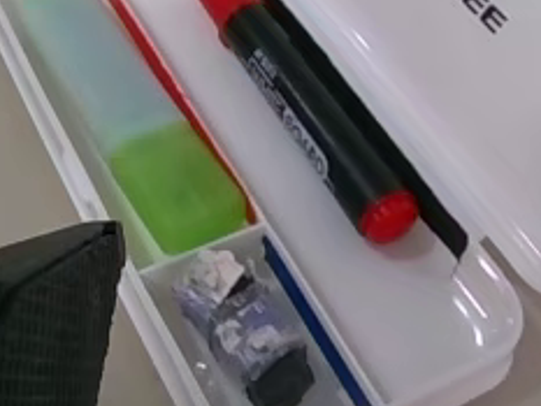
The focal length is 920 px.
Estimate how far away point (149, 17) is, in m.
0.32
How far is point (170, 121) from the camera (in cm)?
27.5
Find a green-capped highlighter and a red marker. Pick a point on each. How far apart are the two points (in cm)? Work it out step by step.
Green-capped highlighter: at (172, 177), depth ~ 26.1 cm
Red marker: at (363, 182), depth ~ 26.1 cm
Gap across the image ~ 5.4 cm
Depth gap = 26.1 - 26.1 = 0.0 cm
Distance = sqrt(gap across the image**2 + depth gap**2) = sqrt(5.4**2 + 0.0**2) = 5.4 cm
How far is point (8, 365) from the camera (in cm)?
7.2
